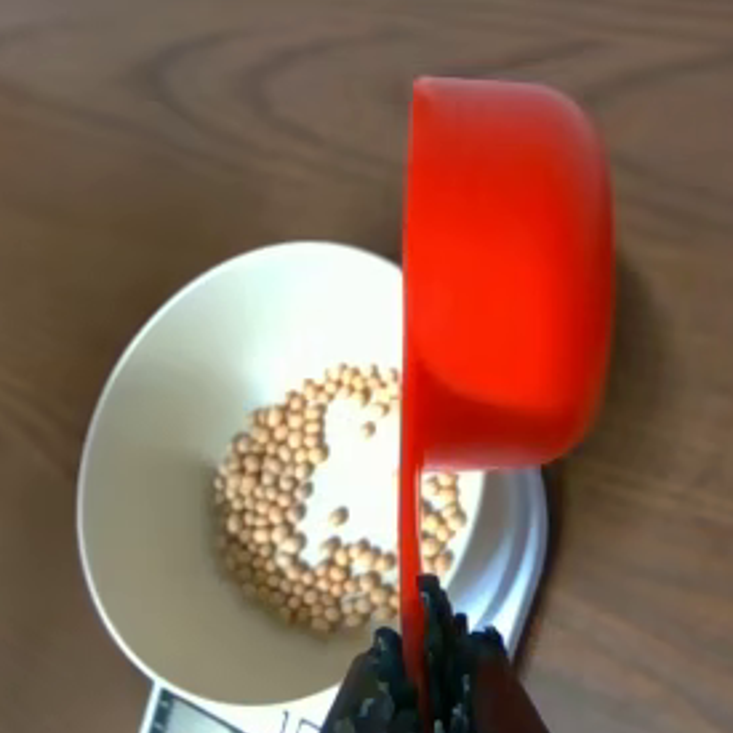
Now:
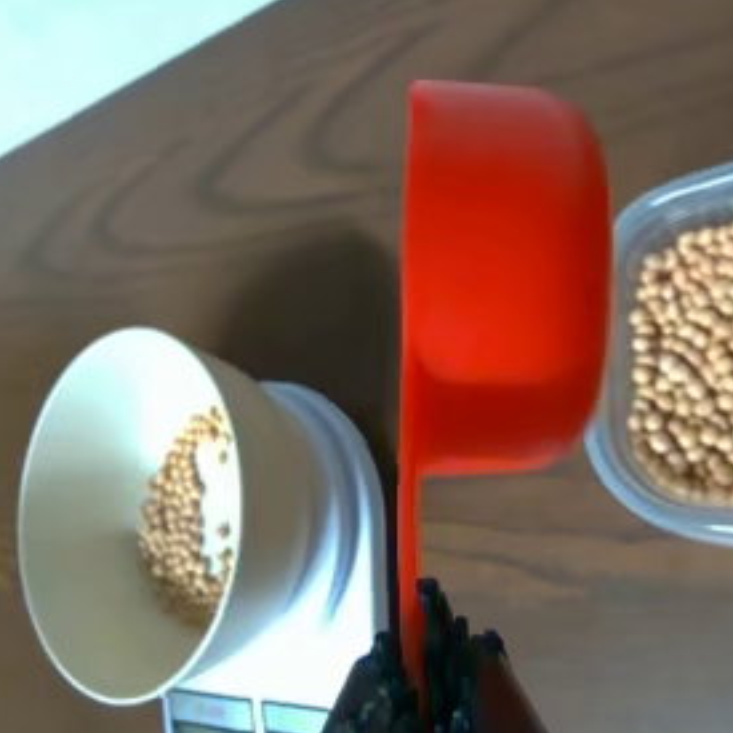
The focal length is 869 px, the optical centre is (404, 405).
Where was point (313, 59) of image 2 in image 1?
[614, 19]
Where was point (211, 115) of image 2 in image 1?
[452, 21]
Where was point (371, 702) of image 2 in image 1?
on the gripper
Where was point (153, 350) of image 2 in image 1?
[367, 284]
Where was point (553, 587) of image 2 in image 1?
out of view
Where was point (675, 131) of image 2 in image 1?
out of view
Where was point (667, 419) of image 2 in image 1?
out of view
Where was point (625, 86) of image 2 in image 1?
out of view
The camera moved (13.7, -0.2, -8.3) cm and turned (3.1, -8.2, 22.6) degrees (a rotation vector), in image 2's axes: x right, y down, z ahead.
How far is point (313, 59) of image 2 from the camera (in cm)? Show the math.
In image 1: (614, 19)
Lens distortion: small
With the camera's turn undone = (614, 19) rotated by (-3.1, 8.2, -22.6) degrees = (581, -13)
Disparity in x = 581 - 313 = 268 px
Pixels from centre = 581 - 404 = 177 px
Depth = (focal length * move right - pixels from centre * move ahead) / disparity = (869 * 13.7 - 177 * (-8.3)) / 268 = (11905.3 - (-1469.1)) / 268 = 13374.4 / 268 = 49.9 cm
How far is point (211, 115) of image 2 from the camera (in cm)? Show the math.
In image 1: (452, 21)
Lens distortion: small
With the camera's turn undone = (452, 21) rotated by (-3.1, 8.2, -22.6) degrees = (432, 60)
Disparity in x = 432 - 211 = 221 px
Pixels from centre = 432 - 404 = 28 px
Depth = (focal length * move right - pixels from centre * move ahead) / disparity = (869 * 13.7 - 28 * (-8.3)) / 221 = (11905.3 - (-232.4)) / 221 = 12137.7 / 221 = 54.9 cm
